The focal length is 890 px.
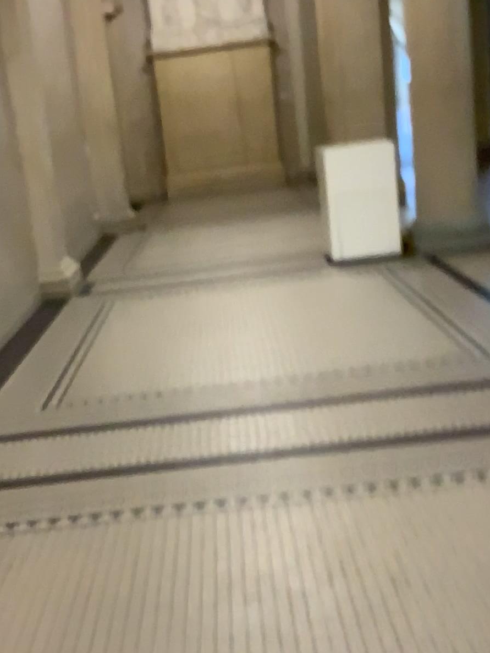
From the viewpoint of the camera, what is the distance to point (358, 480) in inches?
136

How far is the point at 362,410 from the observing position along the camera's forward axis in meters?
4.24

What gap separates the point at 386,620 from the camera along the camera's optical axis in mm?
2514

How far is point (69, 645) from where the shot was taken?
254cm

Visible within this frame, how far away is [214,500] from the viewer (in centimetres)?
340

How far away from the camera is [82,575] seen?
2935 mm

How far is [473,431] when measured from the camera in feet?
12.6

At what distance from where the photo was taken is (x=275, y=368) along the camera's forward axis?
195 inches

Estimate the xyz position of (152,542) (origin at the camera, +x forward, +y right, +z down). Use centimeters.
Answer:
(312, -33, 75)

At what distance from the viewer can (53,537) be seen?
3222 mm
